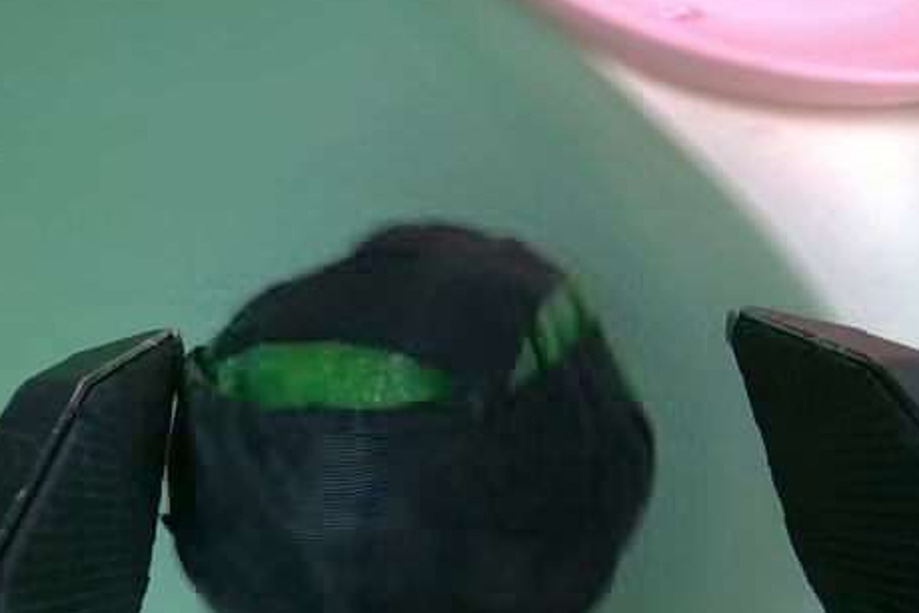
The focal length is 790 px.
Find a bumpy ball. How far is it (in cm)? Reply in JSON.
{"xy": [412, 476], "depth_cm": 7.8}
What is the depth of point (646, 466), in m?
0.097
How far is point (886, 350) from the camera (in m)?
0.077
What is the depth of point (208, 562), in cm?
8.0
